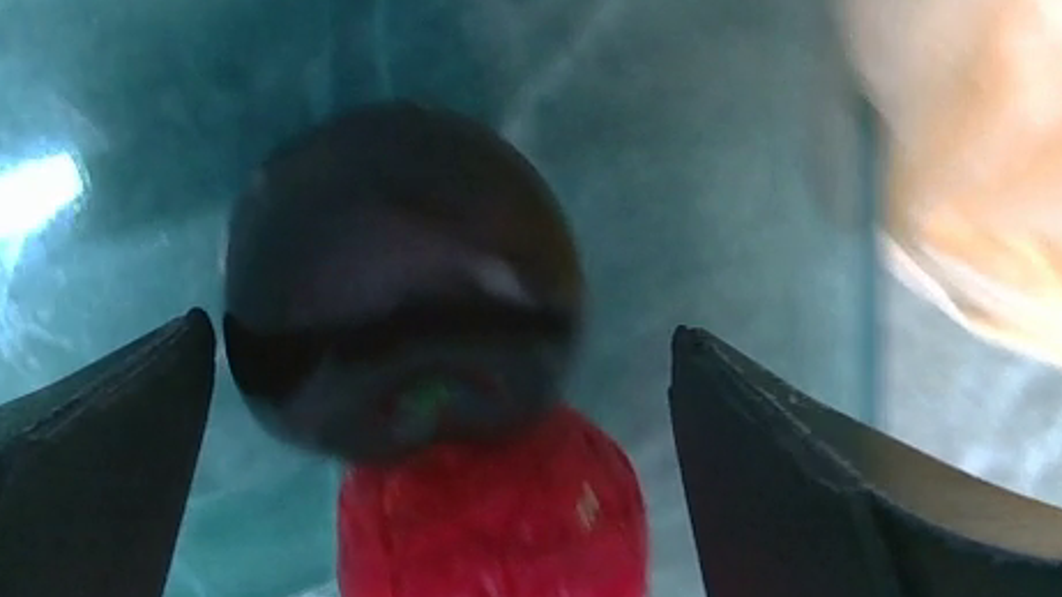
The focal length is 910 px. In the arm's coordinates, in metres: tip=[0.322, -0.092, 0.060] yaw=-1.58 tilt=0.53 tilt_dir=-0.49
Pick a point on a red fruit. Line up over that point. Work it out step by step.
Red fruit: at (491, 552)
Spot straight below the gripper: (440, 341)
Offset right in the image ~ 0.007 m
Offset up in the image ~ -0.041 m
Image right, in the arm's axes = (cos(yaw), sin(yaw)) = (cos(-1.58), sin(-1.58)) = (-0.009, -1.000)
Image up, in the arm's axes = (-sin(yaw), cos(yaw)) = (1.000, -0.009)
Move = offset right * image right + offset up * image up = 0.007 * (-0.009, -1.000) + (-0.041) * (1.000, -0.009) = (-0.041, -0.007) m
Target = tip + move = (0.322, -0.092) + (-0.041, -0.007) = (0.281, -0.099) m
Distance to move = sqrt((-0.041)**2 + (-0.007)**2) = 0.042 m
Lined up to begin with (within 0.02 m)? 0.042 >= 0.02, so no
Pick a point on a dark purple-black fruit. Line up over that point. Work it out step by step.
Dark purple-black fruit: at (404, 280)
Spot straight below the gripper: (440, 341)
Offset right in the image ~ -0.007 m
Offset up in the image ~ 0.016 m
Image right, in the arm's axes = (cos(yaw), sin(yaw)) = (cos(-1.58), sin(-1.58)) = (-0.009, -1.000)
Image up, in the arm's axes = (-sin(yaw), cos(yaw)) = (1.000, -0.009)
Move = offset right * image right + offset up * image up = -0.007 * (-0.009, -1.000) + 0.016 * (1.000, -0.009) = (0.016, 0.007) m
Target = tip + move = (0.322, -0.092) + (0.016, 0.007) = (0.338, -0.085) m
Distance to move = sqrt(0.016**2 + 0.007**2) = 0.017 m
Lined up to begin with (within 0.02 m)? 0.017 < 0.02, so yes
